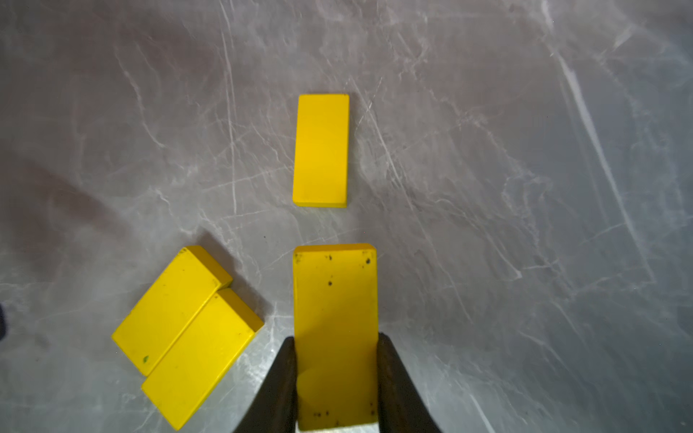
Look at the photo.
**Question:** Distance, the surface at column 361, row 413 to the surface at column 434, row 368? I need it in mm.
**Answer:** 66

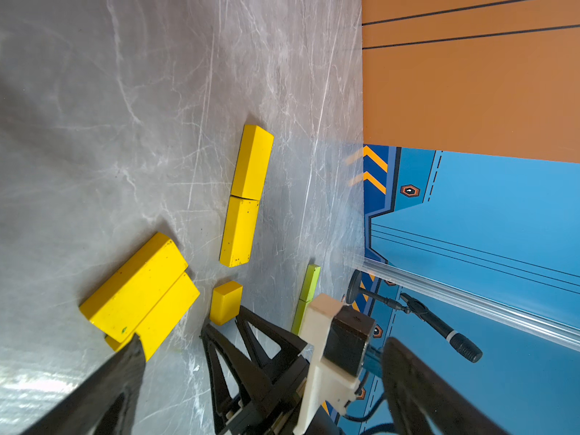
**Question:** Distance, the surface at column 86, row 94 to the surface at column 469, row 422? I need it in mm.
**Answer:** 182

